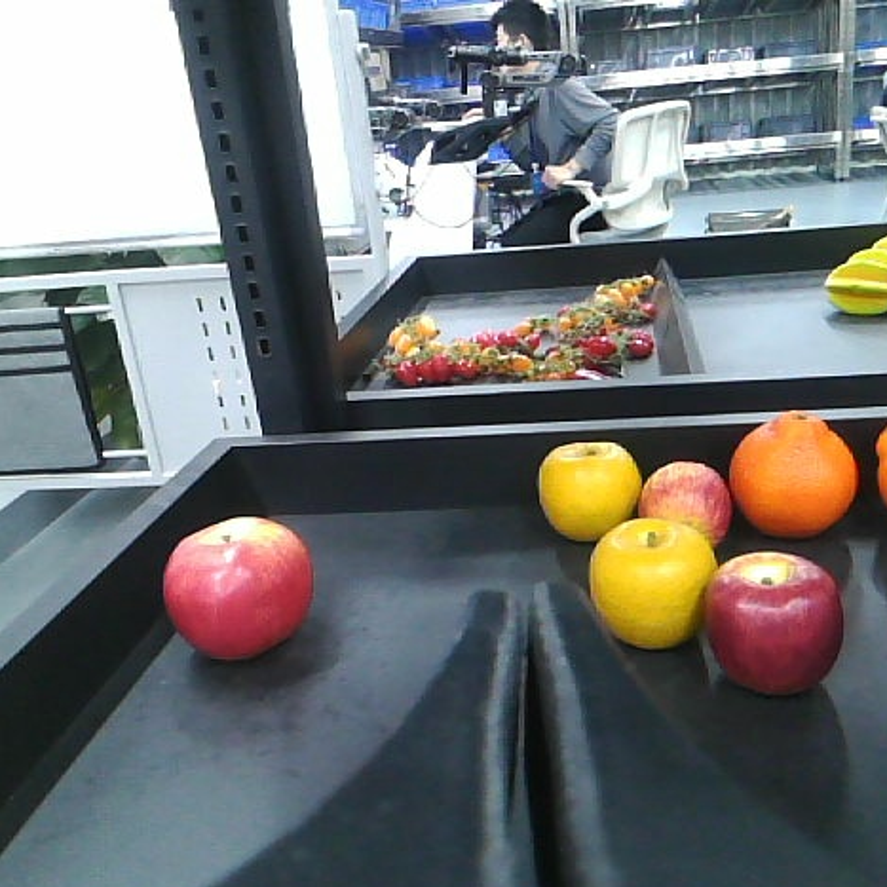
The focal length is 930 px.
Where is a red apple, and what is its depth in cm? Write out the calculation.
Pixel: (682, 492)
Edge pixels: (648, 480), (733, 514)
Apparent size = sqrt((733 - 648)^2 + (514 - 480)^2) = 92 px
True size ≈ 6.8 cm
Distance = focal length * true size / apparent size = 930 * 6.8 / 92 = 68.7 cm
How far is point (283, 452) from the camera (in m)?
0.833
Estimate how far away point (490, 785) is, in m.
0.073
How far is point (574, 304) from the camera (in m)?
1.476
